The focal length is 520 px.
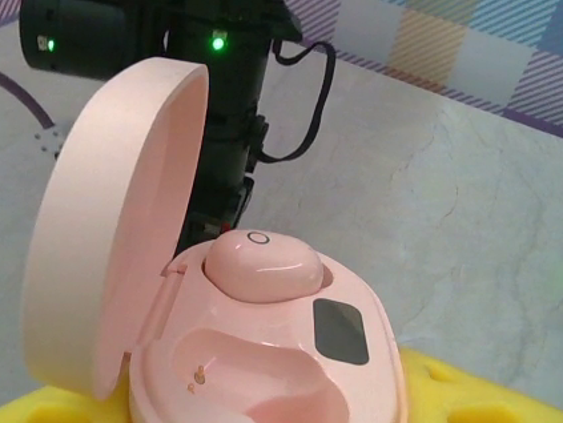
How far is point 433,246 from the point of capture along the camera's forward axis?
478 mm

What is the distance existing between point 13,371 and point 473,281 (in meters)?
0.36

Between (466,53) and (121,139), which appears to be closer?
(121,139)

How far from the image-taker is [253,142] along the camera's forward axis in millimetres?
311

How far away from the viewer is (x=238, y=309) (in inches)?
3.27

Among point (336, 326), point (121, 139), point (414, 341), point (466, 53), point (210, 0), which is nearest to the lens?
point (121, 139)

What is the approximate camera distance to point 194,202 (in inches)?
12.08

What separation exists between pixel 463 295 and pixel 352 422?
403mm

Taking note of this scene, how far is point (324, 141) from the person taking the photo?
0.57m

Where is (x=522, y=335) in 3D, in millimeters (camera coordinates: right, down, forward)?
(190, 98, 420)

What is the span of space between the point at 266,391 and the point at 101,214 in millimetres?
34

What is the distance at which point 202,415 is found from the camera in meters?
0.06

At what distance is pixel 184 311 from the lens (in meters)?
0.08

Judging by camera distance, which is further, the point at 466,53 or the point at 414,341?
the point at 466,53

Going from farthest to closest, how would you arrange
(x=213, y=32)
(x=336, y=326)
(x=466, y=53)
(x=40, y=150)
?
(x=466, y=53) > (x=40, y=150) > (x=213, y=32) > (x=336, y=326)

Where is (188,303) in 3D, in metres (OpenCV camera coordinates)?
(-0.015, 0.015, 0.083)

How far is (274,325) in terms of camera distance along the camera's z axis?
81mm

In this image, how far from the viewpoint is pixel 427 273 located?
453 millimetres

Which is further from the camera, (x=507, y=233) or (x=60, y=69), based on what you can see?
(x=507, y=233)

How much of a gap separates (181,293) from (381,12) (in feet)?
2.34

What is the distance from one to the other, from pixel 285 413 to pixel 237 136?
23.8 centimetres

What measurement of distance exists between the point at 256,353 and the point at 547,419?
38mm

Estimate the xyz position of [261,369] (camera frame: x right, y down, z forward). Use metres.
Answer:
(-0.003, 0.022, 0.075)
